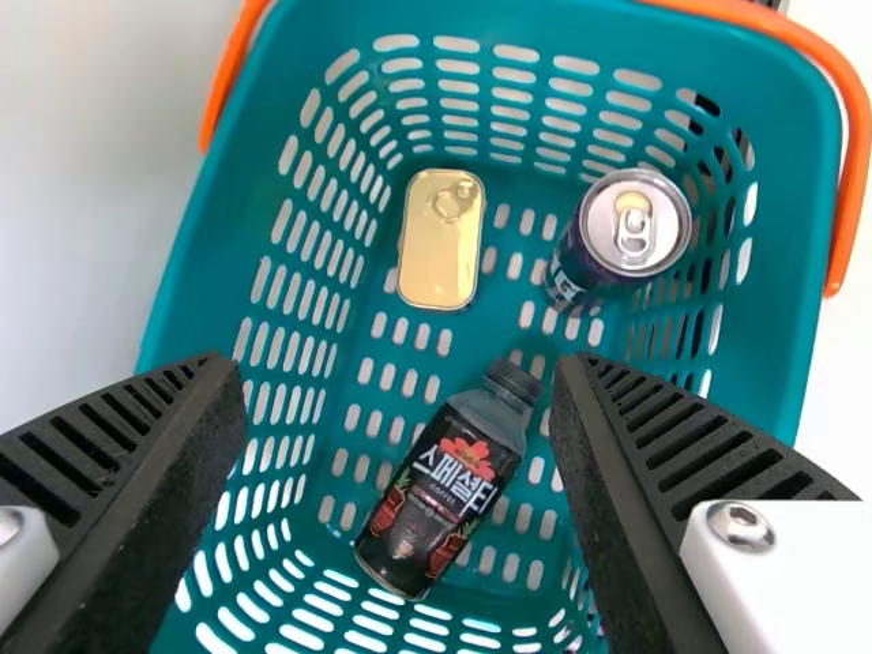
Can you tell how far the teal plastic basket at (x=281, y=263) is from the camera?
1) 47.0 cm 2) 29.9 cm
2

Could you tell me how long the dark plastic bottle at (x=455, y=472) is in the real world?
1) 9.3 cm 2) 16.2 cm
2

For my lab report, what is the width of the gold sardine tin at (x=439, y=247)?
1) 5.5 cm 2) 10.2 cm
1

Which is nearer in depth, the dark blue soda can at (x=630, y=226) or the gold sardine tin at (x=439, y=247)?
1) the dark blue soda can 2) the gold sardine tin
1

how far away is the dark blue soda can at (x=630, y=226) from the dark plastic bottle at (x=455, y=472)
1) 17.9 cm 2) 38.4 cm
1

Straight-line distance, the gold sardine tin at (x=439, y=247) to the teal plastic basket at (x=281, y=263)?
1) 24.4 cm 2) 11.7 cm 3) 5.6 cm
2

